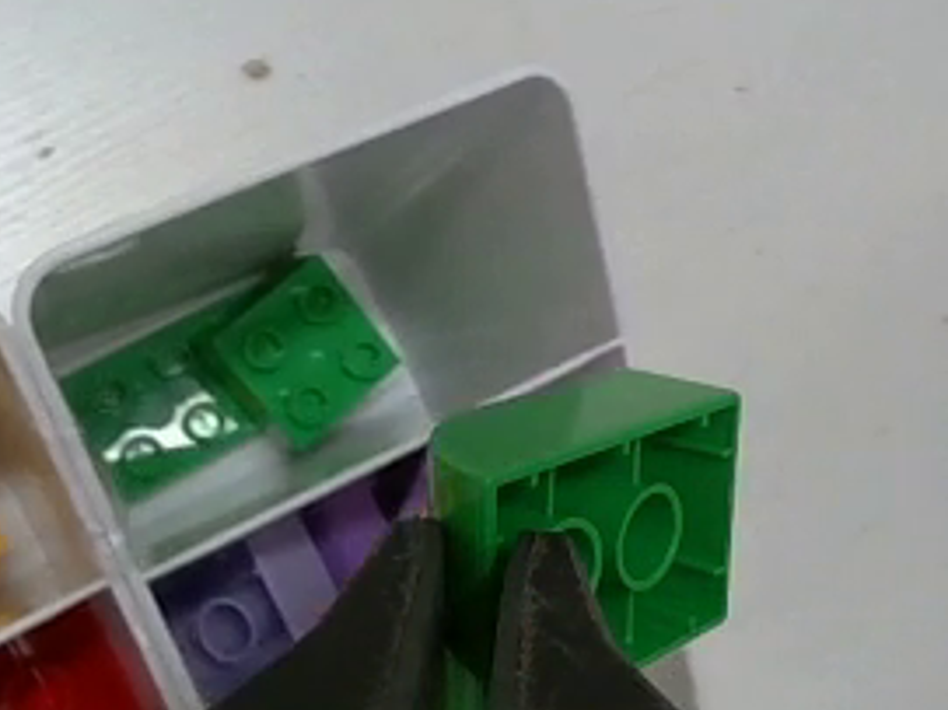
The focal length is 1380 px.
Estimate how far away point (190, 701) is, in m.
0.22
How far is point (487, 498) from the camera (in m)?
0.14
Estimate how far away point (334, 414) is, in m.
0.31
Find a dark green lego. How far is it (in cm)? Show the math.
Pixel: (152, 410)
Edge pixels: (145, 337), (206, 459)
Apparent size = sqrt((206 - 145)^2 + (459 - 337)^2) = 136 px
Real size: about 3.1 cm
Depth = focal length * real size / apparent size = 1380 * 3.1 / 136 = 31.5 cm
